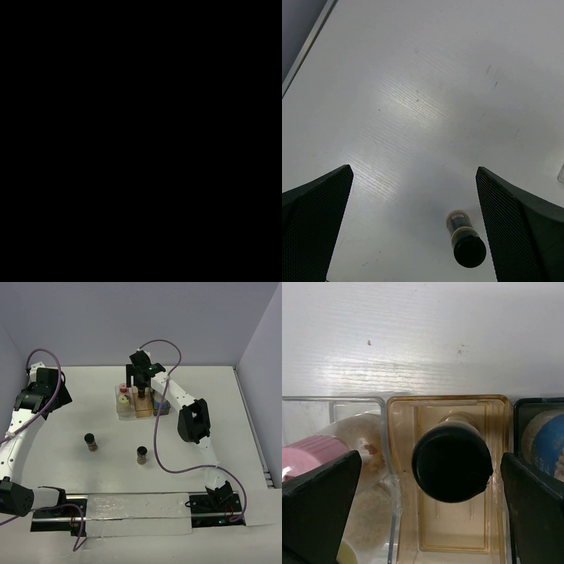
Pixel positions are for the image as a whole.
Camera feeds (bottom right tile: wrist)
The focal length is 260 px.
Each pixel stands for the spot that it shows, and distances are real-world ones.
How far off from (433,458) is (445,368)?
0.12 metres

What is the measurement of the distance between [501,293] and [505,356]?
0.165 feet

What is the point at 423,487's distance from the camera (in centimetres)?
13.3

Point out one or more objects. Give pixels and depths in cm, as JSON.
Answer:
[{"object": "pink-capped bottle", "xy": [304, 461], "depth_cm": 13.9}, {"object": "black-capped jar", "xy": [452, 463], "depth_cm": 12.9}]

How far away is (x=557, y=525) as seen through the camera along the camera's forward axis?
2.94 inches

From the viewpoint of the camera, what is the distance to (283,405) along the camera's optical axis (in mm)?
254

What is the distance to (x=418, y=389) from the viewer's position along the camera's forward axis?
23.1cm

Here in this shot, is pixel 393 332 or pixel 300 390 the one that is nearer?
pixel 393 332

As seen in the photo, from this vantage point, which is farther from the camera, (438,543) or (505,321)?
(438,543)

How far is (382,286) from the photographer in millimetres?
222

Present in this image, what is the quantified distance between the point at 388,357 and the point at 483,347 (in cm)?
8.2

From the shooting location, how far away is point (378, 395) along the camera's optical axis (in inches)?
9.35

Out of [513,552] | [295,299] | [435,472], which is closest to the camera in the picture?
[435,472]

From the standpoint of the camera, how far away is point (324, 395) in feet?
0.81

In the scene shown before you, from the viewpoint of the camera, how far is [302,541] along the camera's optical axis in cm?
9.0

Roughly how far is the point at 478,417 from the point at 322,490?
15.3 cm

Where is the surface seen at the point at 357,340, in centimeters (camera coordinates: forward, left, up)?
(23.3, 5.7, 7.3)

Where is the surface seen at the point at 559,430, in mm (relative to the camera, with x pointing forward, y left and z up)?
(147, -79, -4)
